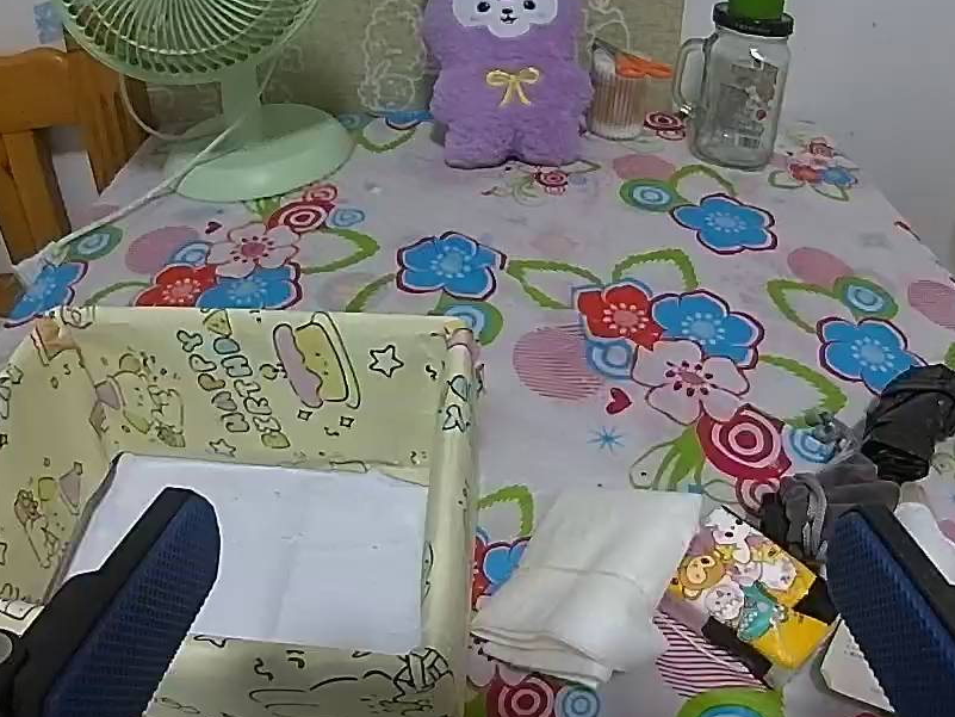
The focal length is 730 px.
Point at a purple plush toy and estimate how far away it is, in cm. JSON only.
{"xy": [504, 49], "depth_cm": 59.2}
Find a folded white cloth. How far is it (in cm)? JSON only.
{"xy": [594, 580], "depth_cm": 25.3}
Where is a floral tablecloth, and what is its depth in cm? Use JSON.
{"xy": [630, 311], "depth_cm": 46.1}
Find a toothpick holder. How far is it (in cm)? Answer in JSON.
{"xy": [618, 97], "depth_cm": 66.3}
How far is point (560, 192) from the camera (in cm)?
59.3
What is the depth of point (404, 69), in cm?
71.4
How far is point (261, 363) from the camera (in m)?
0.302
